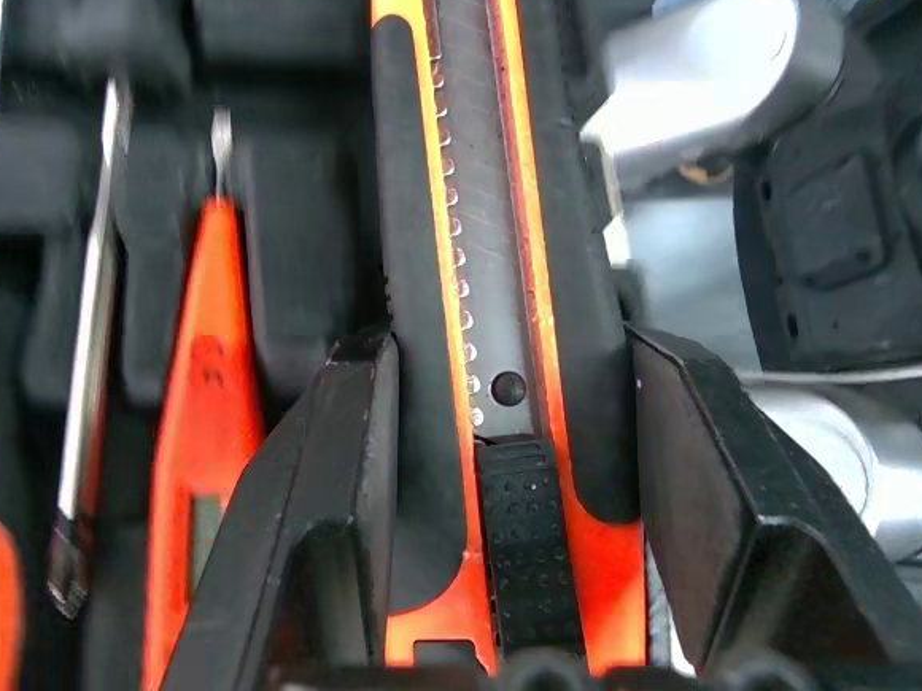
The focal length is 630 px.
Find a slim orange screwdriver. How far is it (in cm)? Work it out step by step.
Location: (210, 436)
Endpoints: (167, 395), (259, 411)
Size in pixels = √((259 − 167)² + (411 − 395)²) = 93 px
True size ≈ 1.5 cm
Distance = focal length × true size ÷ size in pixels = 630 × 1.5 ÷ 93 = 10.2 cm
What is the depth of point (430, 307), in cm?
10.2
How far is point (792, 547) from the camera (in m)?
0.06
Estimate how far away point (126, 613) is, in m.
0.10
